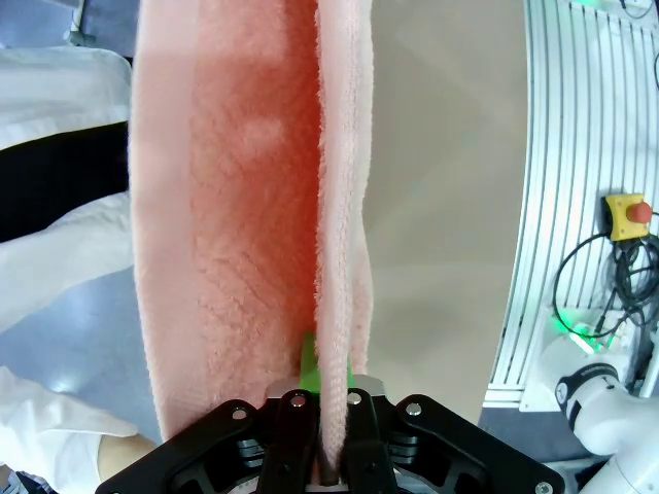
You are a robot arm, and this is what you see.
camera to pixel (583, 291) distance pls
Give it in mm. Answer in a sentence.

Pixel (583, 291) has a depth from the camera of 603 mm.

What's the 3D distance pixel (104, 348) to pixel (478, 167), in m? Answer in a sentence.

Going straight from pixel (104, 348) to pixel (478, 167) covers 2.059 m.

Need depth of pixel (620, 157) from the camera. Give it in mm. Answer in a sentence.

From where the picture was taken, pixel (620, 157) is about 530 mm away.

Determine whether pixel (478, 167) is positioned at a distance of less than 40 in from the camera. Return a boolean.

True

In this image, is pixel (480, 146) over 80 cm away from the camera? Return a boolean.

False

